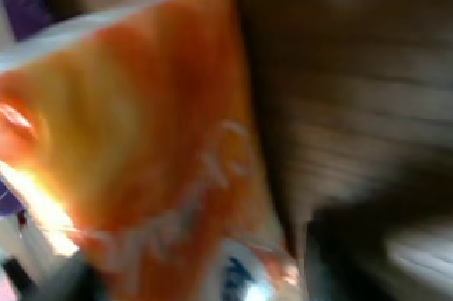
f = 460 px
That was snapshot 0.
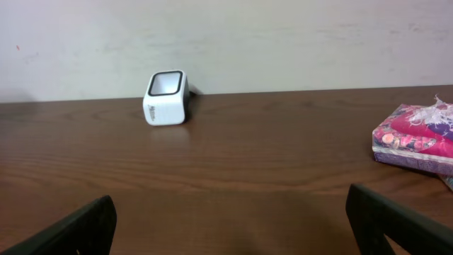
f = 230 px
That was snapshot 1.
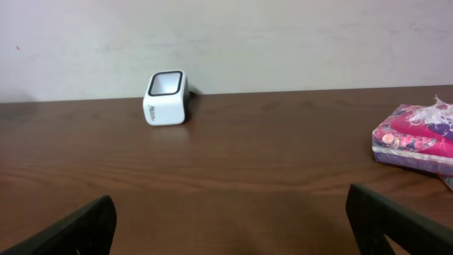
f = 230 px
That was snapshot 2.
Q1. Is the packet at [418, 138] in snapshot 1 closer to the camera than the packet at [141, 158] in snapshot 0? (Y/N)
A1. N

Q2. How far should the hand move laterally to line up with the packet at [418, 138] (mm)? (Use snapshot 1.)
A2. Right by 247 mm

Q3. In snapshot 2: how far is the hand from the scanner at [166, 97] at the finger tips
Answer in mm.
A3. 415 mm

